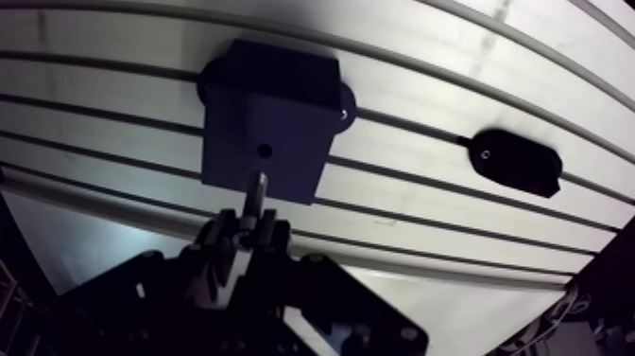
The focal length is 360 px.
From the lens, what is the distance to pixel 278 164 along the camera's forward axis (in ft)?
0.709

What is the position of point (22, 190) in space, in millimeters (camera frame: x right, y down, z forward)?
(-353, 3, 334)

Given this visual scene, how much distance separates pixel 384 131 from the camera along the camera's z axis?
280 millimetres

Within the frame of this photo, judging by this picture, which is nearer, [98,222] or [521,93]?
[521,93]

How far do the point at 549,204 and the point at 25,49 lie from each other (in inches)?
20.96

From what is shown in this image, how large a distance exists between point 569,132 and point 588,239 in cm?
19.8

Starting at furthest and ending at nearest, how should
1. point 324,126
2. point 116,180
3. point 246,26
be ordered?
point 116,180 > point 246,26 > point 324,126

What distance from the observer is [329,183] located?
319 mm

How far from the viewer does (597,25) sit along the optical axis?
195 mm

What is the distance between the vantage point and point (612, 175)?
0.963 ft

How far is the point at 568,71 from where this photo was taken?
22.6cm

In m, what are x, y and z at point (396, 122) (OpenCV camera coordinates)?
(0.066, -0.052, 0.280)

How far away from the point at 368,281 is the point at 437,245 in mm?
92

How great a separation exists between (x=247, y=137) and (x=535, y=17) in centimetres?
21.7

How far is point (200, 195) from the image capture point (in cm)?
33.6

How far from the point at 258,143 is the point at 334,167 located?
4.43 inches

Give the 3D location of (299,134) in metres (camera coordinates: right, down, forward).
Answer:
(-0.008, -0.030, 0.202)

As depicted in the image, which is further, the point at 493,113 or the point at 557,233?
the point at 557,233

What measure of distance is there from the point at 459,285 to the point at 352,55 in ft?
1.026

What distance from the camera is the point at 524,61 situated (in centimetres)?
22.6

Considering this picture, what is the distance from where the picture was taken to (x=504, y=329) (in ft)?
1.647

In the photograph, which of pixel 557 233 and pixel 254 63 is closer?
pixel 254 63

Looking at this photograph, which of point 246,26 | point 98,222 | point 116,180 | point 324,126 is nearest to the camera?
point 324,126
